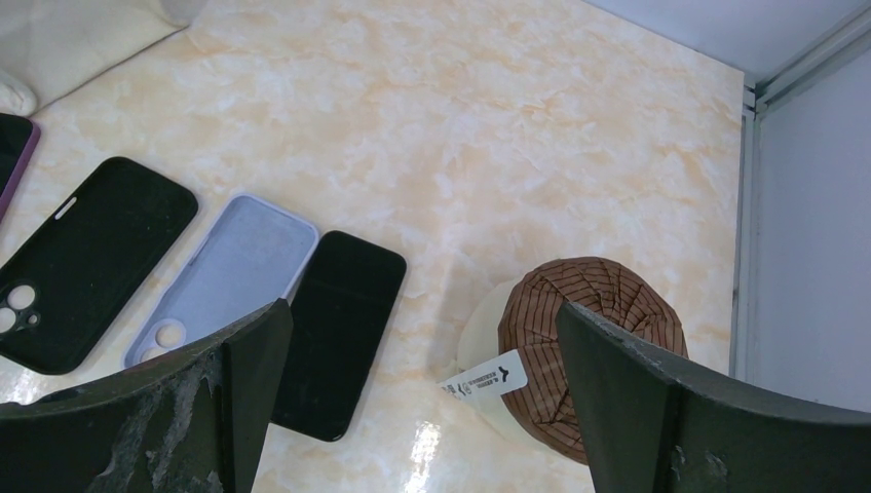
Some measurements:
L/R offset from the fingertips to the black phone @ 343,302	left: 6.6 centimetres
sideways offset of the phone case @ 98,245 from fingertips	left: 23.8 centimetres
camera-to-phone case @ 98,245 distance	31.5 centimetres
